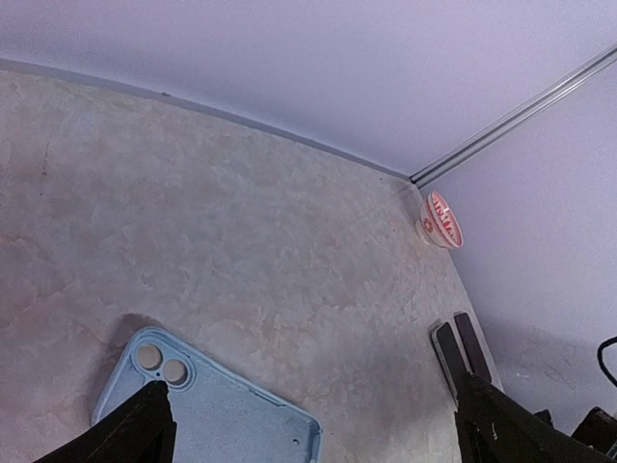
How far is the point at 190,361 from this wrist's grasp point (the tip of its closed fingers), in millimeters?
123

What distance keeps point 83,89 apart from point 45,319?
0.608 feet

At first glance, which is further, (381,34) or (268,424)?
(381,34)

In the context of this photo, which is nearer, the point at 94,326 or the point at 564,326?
the point at 94,326

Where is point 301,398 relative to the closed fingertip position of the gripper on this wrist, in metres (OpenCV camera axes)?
(-0.008, 0.076, 0.145)

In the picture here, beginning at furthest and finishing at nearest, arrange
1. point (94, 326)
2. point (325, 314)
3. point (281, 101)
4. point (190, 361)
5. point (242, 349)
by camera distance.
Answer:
point (281, 101) → point (325, 314) → point (242, 349) → point (190, 361) → point (94, 326)

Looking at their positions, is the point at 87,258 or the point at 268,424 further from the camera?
the point at 268,424

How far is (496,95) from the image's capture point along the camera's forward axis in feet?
1.85

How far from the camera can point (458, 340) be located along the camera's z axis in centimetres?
51.6

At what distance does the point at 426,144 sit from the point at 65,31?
2.136ft

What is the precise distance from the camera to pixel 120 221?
0.20 meters

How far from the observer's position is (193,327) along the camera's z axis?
20.6cm

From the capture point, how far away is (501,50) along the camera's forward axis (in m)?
0.43

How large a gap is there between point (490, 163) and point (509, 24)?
394mm

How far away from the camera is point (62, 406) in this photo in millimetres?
123

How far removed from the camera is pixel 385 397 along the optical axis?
31.0 centimetres

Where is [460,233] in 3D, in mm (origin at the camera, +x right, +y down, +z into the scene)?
(290, 3, 615)

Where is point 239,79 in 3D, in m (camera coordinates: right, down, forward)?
(-0.076, -0.165, 0.338)

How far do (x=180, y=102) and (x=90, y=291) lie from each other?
8.90 inches

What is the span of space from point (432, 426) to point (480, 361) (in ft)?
0.82

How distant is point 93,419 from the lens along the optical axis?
0.429 ft

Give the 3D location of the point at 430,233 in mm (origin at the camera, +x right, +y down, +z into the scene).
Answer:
(211, 3, 571)

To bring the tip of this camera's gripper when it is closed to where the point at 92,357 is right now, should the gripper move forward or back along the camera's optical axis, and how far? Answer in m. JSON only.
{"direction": "forward", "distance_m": 0.054}

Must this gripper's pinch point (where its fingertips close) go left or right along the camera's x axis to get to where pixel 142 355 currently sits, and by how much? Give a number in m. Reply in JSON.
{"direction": "left", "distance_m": 0.098}

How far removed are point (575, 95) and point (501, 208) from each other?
33.4 cm

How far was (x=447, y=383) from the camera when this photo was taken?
42.3 centimetres

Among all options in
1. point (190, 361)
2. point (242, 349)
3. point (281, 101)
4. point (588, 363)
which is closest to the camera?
point (190, 361)
